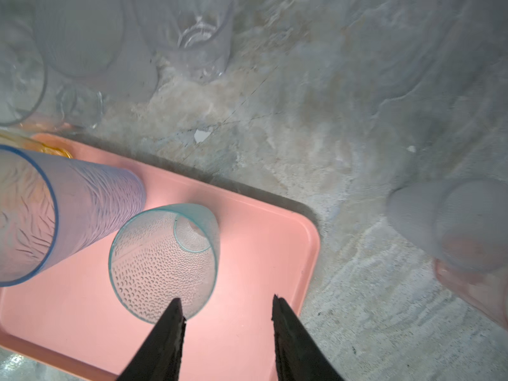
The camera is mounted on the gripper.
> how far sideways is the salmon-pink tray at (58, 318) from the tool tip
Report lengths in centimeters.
left: 21.8
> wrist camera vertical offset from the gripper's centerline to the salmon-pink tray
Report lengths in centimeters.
down: 18.0
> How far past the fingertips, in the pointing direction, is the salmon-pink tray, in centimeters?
11.6
